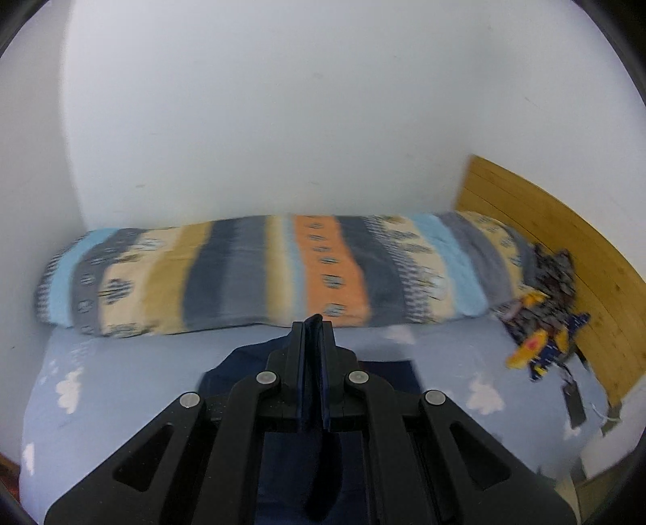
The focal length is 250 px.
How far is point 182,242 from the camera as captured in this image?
74.8 cm

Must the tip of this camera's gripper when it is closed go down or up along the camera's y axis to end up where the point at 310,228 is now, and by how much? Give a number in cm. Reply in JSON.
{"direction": "up", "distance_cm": 16.0}

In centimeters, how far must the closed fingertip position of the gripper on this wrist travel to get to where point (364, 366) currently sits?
48.8

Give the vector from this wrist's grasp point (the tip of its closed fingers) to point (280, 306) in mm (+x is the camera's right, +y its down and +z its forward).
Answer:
(-71, 62, 435)

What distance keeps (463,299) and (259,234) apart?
66.9 centimetres

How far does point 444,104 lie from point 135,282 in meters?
1.303

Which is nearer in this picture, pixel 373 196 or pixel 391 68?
pixel 391 68

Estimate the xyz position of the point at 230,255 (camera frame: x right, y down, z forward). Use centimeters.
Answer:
(-22.9, -2.4, 68.0)

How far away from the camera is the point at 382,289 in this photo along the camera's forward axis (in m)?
0.615

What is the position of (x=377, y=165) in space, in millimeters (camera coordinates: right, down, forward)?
(273, -403, 937)

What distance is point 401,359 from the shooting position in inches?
22.40

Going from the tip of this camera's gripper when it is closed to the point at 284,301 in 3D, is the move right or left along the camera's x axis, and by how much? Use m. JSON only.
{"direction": "left", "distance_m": 0.062}

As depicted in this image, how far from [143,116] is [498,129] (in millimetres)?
1532

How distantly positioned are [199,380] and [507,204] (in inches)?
52.39

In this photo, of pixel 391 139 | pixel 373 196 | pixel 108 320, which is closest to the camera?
pixel 108 320

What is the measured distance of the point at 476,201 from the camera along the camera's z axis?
102.8cm

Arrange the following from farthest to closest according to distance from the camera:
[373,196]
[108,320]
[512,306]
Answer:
[373,196], [512,306], [108,320]

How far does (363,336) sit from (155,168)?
2.939ft

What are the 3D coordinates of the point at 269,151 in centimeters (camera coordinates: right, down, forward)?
(-14.7, -40.3, 81.5)

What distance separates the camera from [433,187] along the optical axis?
3.465 ft

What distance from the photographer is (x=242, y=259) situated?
0.661 metres

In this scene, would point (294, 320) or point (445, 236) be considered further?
point (445, 236)

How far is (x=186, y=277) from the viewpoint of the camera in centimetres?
57.4

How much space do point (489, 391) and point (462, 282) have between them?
13.13 inches

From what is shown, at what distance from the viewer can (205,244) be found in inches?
28.85

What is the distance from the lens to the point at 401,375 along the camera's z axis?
1.722 ft

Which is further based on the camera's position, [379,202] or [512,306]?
[379,202]
